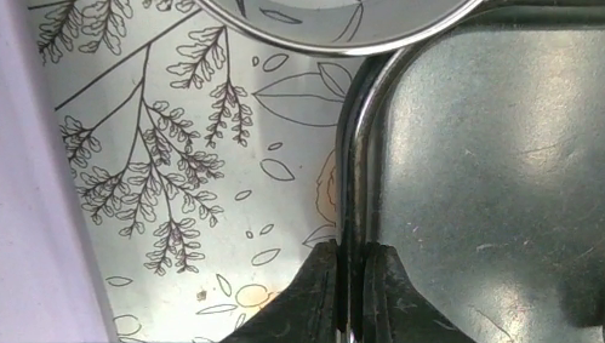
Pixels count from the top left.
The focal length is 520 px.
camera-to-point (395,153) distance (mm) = 139
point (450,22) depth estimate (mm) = 104
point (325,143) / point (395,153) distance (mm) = 19
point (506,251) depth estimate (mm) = 157
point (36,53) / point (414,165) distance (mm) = 93
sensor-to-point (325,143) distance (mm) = 138
